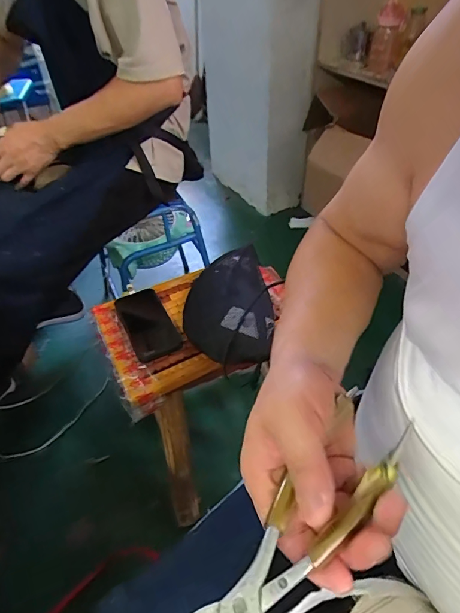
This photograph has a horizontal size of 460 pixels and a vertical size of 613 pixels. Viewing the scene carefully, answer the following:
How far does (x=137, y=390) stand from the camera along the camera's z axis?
2.074 feet

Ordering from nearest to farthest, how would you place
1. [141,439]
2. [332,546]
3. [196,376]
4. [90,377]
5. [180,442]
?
1. [332,546]
2. [196,376]
3. [180,442]
4. [141,439]
5. [90,377]

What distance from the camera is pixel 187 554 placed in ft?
1.352

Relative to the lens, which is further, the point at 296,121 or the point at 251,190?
the point at 251,190

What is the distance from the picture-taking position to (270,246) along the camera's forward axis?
5.165ft

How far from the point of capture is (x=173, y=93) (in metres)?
0.756

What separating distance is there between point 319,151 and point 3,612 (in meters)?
1.429

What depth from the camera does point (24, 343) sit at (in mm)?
1063

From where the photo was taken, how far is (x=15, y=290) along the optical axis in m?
0.844

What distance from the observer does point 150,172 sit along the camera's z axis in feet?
2.701

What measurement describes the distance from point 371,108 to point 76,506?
4.612 feet

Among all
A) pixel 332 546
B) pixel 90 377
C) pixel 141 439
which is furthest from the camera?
pixel 90 377

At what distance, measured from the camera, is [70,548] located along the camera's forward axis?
90.0 centimetres

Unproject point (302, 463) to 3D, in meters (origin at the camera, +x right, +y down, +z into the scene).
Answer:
(0.041, 0.089, 0.232)

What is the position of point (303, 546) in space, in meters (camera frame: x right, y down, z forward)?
(0.042, 0.136, 0.231)

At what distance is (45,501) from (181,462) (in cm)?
38.0

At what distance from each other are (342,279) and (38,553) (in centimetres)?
90.5

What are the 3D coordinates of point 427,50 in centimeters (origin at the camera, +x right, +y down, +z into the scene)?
(12.8, -16.6, 26.5)

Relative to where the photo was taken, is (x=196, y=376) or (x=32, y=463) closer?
(x=196, y=376)

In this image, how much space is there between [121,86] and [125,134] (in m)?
0.098

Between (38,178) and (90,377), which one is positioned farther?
(90,377)

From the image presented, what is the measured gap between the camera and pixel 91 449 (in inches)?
39.68

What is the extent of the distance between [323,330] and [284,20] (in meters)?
1.204
